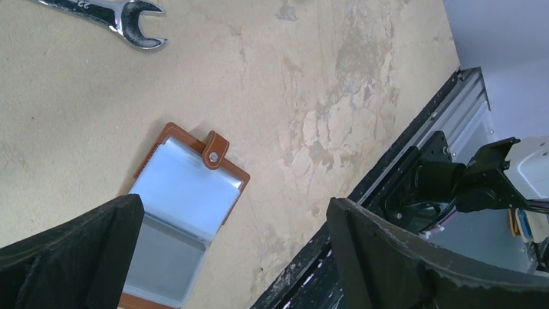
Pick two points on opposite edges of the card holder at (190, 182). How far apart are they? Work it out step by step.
True size ≈ 17.0 cm
Edge pixels: (123, 307), (215, 132)
Size in pixels = √((215 − 123)² + (307 − 132)²) = 198 px
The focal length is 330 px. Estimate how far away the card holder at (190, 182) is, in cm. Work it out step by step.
Depth = focal length × true size / size in pixels = 330 × 17.0 / 198 = 28.3 cm
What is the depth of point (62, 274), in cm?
8.5
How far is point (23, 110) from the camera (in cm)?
24.1
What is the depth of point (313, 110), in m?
0.409
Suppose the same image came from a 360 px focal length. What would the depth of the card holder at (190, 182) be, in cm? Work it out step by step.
Depth = focal length × true size / size in pixels = 360 × 17.0 / 198 = 30.9 cm
